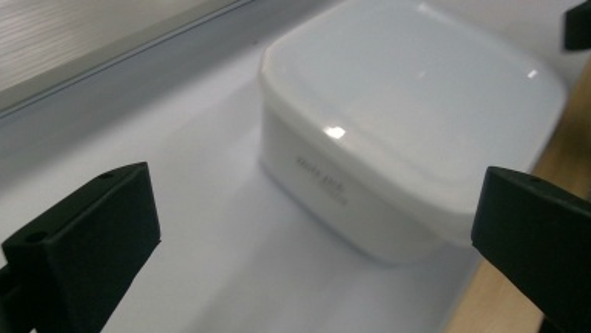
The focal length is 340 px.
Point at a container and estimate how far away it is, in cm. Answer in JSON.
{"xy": [413, 116], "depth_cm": 13.4}
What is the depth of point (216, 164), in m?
0.184
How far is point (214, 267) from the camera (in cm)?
15.3
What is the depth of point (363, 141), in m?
0.123
